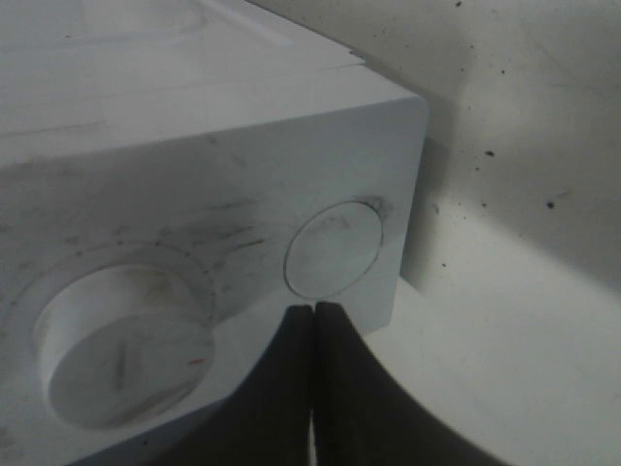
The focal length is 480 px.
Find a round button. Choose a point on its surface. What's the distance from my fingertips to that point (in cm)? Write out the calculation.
Where the fingertips would meet: pixel (310, 340), depth ~ 12.0 cm
Round button: pixel (333, 251), depth ~ 14.4 cm
Forward = object depth - fingertip depth = 14.4 - 12.0 = 2.4 cm
Right of the fingertips ~ 0.7 cm
Down from the fingertips ~ -2.0 cm
Total distance = sqrt(forward**2 + right**2 + down**2) = sqrt(2.4**2 + 0.7**2 + (-2.0)**2) = 3.2 cm
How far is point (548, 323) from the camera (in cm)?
13.9
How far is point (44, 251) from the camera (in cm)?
10.0
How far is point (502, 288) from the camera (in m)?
0.151
